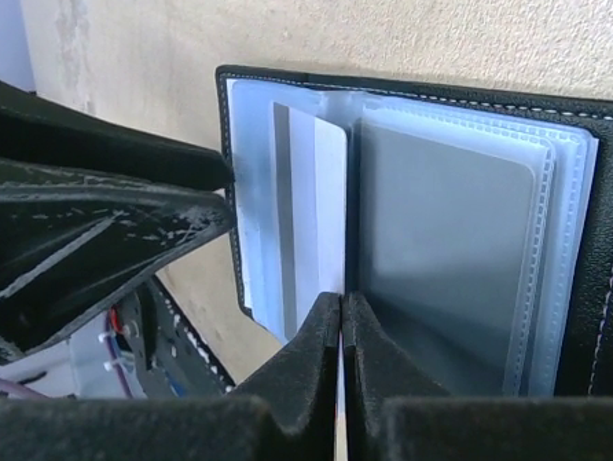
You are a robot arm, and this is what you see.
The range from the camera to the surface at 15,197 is six inches.
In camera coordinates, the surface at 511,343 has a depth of four inches.
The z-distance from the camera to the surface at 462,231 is five inches.
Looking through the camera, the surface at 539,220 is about four inches away.
